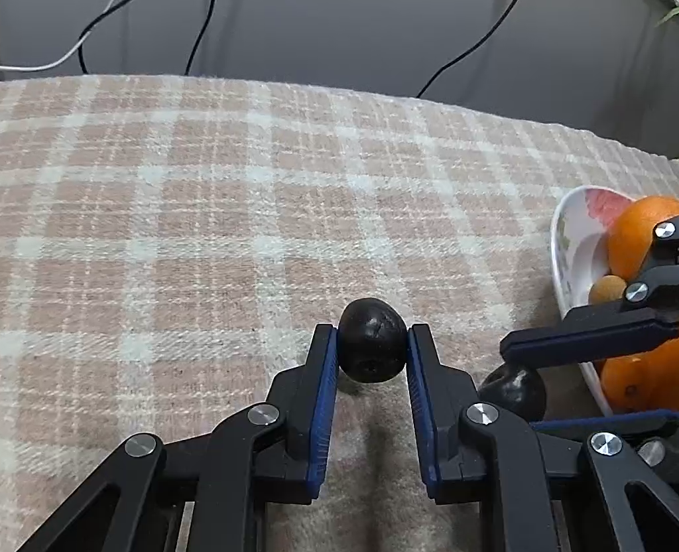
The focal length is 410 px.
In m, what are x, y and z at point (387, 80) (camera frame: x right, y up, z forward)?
(0.051, 0.213, 0.409)

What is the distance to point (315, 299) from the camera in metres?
0.152

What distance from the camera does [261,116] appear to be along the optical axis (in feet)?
0.644

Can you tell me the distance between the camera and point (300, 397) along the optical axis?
3.56 inches

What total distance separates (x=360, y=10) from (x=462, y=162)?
0.720ft

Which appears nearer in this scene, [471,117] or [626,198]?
[626,198]

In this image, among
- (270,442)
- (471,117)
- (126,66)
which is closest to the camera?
(270,442)

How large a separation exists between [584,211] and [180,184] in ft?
0.667

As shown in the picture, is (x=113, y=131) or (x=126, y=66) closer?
(x=113, y=131)

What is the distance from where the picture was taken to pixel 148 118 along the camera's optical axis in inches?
6.83

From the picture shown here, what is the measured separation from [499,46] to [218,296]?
42.8cm

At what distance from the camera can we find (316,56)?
36.9 centimetres

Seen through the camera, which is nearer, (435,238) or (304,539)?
(304,539)

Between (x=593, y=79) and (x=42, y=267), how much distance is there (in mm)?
627

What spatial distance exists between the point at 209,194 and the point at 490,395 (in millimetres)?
131

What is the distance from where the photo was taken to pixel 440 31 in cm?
36.3

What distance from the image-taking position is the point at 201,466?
67 millimetres

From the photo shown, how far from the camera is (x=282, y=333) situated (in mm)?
141

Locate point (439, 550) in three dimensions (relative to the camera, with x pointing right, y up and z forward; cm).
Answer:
(3.1, -9.3, 11.1)

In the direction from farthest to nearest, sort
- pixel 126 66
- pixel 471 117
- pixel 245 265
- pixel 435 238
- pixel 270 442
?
1. pixel 126 66
2. pixel 471 117
3. pixel 435 238
4. pixel 245 265
5. pixel 270 442

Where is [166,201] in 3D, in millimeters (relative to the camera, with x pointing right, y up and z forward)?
(-71, 29, 154)

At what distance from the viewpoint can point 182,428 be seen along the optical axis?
4.48 inches
